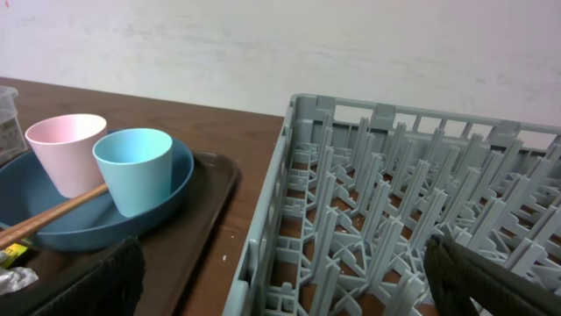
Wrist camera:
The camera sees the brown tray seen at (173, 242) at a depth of 0.30 m.
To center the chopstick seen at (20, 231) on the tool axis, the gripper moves 0.21 m left and 0.08 m down.
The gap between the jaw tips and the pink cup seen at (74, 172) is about 0.31 m.
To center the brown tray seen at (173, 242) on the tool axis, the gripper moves 0.11 m left and 0.14 m down.
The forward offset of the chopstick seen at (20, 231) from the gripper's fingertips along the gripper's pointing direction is 0.11 m.
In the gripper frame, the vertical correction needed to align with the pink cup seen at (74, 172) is 0.07 m down.
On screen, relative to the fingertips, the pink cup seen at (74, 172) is higher.
